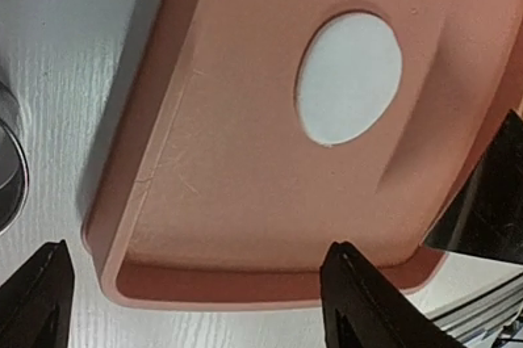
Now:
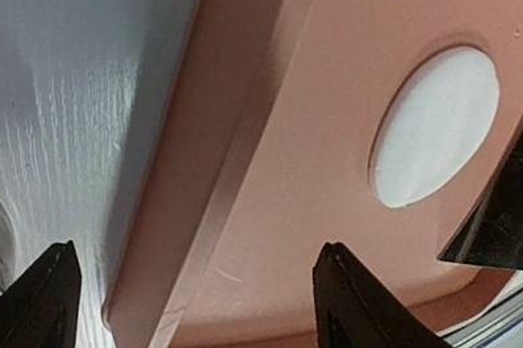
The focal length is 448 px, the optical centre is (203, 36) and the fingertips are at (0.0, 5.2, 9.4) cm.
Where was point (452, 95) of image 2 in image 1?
[359, 52]
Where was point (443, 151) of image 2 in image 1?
[359, 100]
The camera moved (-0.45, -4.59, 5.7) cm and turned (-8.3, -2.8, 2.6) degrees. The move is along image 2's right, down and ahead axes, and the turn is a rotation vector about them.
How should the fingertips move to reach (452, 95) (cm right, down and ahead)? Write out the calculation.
Same point in image 1: (359, 52)
Lens distortion: large, but it has little effect on this depth
Without the rotation = (359, 52) rotated by (8.3, 2.8, -2.6) degrees = (384, -21)
Disparity in y = -21 − 95 = -116 px
Pixels from centre = -21 − 36 = -57 px
Depth = (focal length × move down − pixels from centre × move ahead) / disparity = (448 × (-4.59) − (-57) × 5.7) / (-116) = (-2056.32 − (-324.9)) / (-116) = -1731.42 / (-116) = 14.9 cm
Right of the camera ≈ 9.3 cm
Down from the camera ≈ 2.2 cm
Offset = (right, down, depth) − fingertips = (9.3, 2.2, 14.9) − (0.0, 5.2, 9.4) = (9.3, -3.0, 5.5) cm
Between the fingers? no
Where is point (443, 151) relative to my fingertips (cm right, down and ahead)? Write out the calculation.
Same point in image 1: (359, 100)
Lens distortion: too large to triangulate
Depth by eye ≈ 15.1 cm
Right of the camera ≈ 9.2 cm
Down from the camera ≈ 4.4 cm
Offset = (right, down, depth) − fingertips = (9.2, 4.4, 15.1) − (0.0, 5.2, 9.4) = (9.2, -0.8, 5.7) cm
Between the fingers? no
